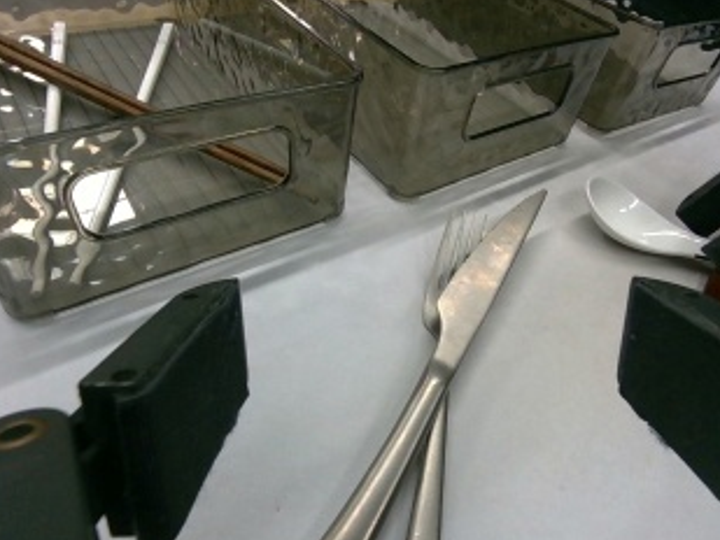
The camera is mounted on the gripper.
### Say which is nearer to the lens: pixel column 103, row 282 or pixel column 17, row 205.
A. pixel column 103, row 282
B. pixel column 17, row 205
B

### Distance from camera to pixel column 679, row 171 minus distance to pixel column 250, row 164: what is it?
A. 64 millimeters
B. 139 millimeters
A

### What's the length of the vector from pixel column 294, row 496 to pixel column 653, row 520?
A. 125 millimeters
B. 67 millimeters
A

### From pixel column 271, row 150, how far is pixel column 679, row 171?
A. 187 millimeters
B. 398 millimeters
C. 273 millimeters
C

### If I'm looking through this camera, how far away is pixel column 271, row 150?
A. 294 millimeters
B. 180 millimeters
A

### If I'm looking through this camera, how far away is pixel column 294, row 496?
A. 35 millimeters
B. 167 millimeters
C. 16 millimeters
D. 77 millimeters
B

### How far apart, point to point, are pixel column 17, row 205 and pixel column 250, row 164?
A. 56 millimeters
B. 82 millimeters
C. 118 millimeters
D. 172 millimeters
C

